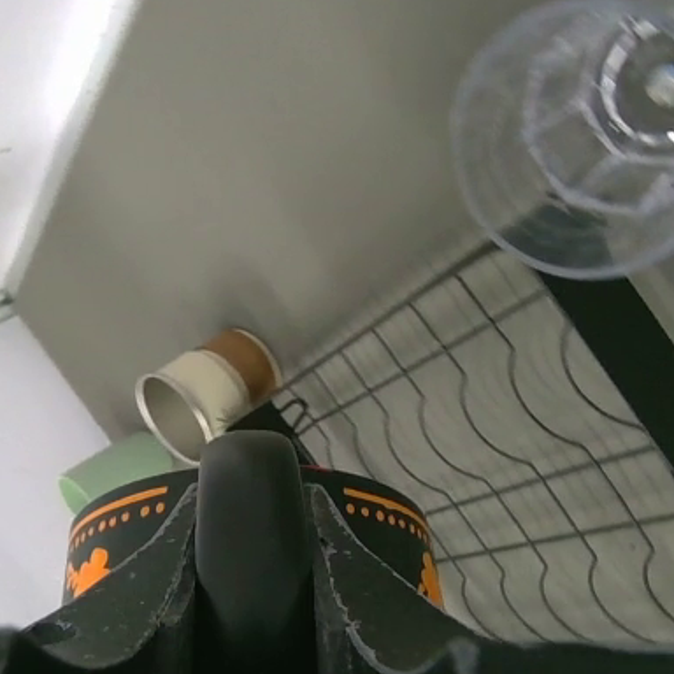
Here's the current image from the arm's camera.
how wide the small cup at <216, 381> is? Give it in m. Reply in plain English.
About 0.060 meters.
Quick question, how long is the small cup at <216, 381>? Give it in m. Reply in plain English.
Best guess, 0.109 meters.
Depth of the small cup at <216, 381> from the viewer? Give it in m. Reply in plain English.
I'd say 0.485 meters.
